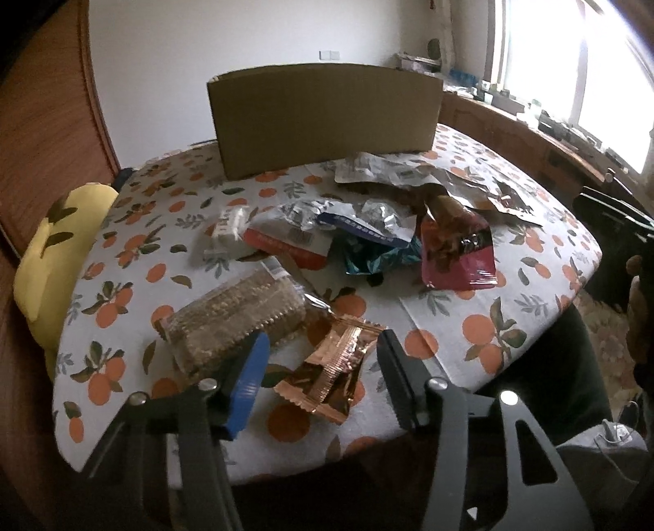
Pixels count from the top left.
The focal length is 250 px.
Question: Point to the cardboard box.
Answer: (325, 119)

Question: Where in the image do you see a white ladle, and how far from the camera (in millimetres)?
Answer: Can't see any white ladle

